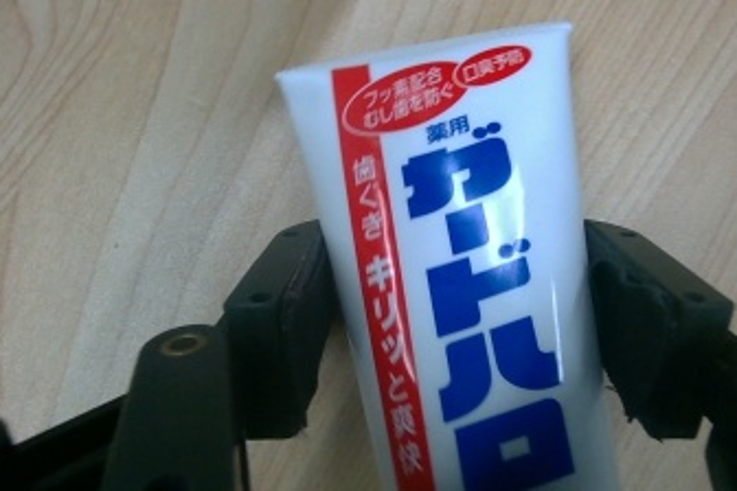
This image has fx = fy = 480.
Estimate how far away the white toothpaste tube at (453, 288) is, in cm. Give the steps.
Actual size ≈ 4.3 cm
Endpoints: (340, 301), (585, 274)
Size in pixels = sqrt((585 - 340)^2 + (301 - 274)^2) = 246 px
Distance from the camera = focal length * actual size / size in pixels = 480 * 4.3 / 246 = 8.4 cm
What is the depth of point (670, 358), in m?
0.070
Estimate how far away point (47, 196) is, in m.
0.108
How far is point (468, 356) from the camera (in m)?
0.077
